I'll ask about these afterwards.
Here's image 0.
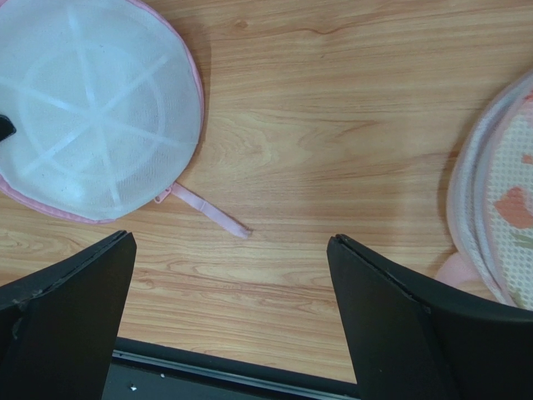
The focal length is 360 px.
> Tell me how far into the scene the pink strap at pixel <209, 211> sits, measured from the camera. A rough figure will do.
0.28 metres
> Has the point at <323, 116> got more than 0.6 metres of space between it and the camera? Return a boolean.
false
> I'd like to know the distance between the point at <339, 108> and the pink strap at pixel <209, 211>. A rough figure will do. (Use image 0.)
0.12 metres
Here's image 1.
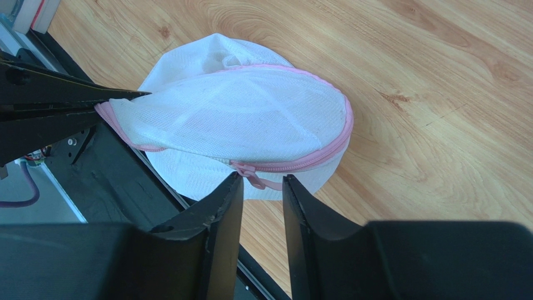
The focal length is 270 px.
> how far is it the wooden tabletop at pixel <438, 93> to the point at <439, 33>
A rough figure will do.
0.05 metres
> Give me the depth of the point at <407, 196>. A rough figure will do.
0.22 metres
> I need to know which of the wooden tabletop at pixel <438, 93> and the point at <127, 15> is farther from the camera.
the point at <127, 15>
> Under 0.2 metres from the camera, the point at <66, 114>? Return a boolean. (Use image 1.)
true
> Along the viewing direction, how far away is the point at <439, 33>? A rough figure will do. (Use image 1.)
0.21 metres
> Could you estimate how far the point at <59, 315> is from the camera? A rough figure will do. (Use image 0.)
0.08 metres
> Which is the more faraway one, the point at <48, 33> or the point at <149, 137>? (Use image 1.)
the point at <48, 33>
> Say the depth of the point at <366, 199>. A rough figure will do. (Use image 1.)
0.23 metres
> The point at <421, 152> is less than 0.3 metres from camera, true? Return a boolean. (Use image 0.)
true
